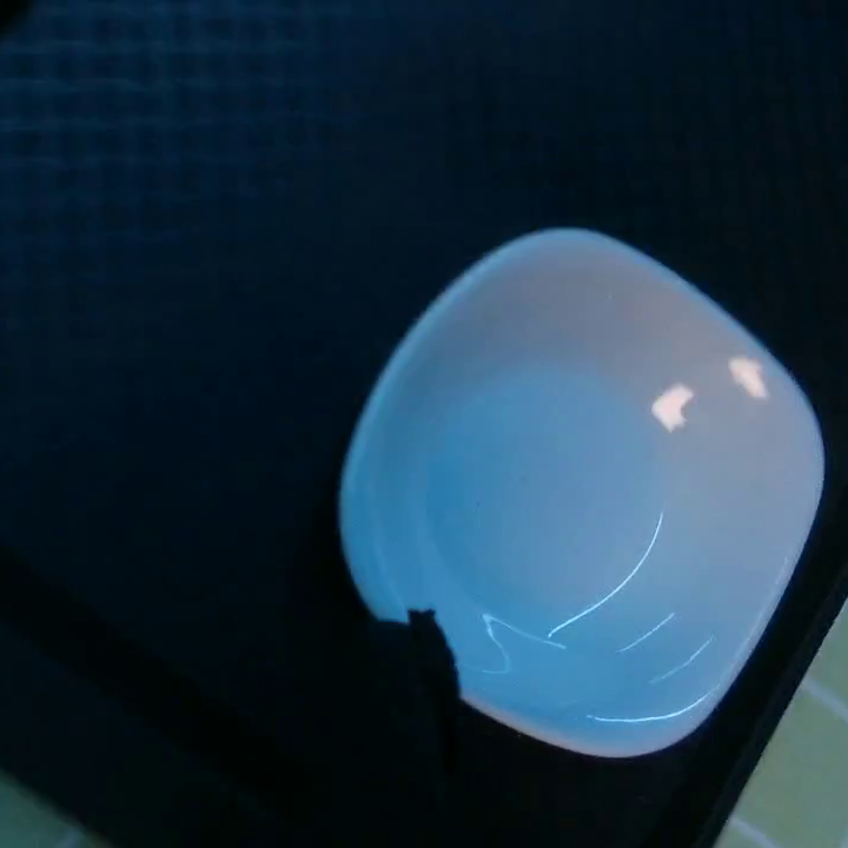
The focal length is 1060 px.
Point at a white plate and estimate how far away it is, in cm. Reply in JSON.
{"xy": [587, 461], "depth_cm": 31.6}
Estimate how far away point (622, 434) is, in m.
0.320
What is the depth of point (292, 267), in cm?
30.8
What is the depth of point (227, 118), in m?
0.309
